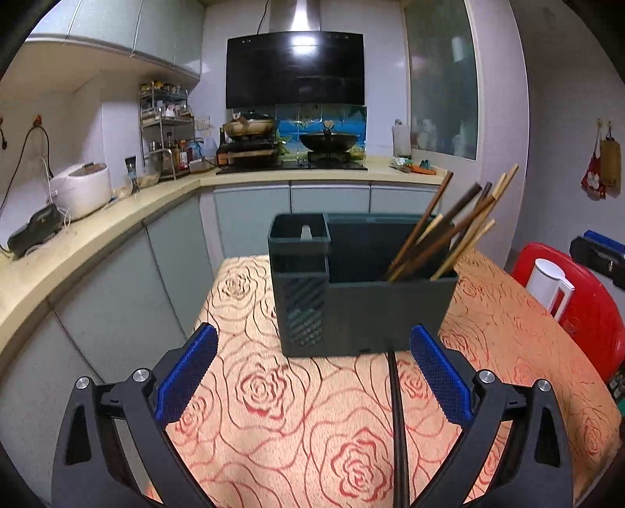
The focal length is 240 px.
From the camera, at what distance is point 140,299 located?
1.973 ft

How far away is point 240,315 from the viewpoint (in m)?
0.36

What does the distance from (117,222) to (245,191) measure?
0.64m

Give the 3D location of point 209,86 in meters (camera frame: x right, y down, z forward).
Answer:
(-0.699, -1.173, 1.214)

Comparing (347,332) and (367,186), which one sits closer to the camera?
(347,332)

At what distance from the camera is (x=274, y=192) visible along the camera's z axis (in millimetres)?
1054

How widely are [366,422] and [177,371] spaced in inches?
8.46

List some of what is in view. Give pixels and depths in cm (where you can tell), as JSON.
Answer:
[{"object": "dark utensil holder", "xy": [352, 309], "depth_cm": 24.9}, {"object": "wok", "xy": [328, 141], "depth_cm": 108.6}, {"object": "black extractor hood", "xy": [295, 70], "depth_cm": 111.4}, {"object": "kitchen counter", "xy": [98, 235]}, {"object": "single dark chopstick", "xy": [397, 422], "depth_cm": 19.7}, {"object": "white rice cooker", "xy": [82, 190]}]

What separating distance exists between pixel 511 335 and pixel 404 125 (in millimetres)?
1458

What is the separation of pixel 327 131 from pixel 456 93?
68.1cm

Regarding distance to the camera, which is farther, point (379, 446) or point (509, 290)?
point (509, 290)

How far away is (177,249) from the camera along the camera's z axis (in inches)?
33.69

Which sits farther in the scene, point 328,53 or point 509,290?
point 328,53

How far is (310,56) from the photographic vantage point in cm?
106.7

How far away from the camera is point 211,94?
1248mm

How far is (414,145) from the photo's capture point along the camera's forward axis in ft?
4.45

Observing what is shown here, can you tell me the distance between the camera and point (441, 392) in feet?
0.24

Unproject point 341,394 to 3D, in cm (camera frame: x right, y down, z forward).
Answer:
(3.4, 15.2, 23.9)
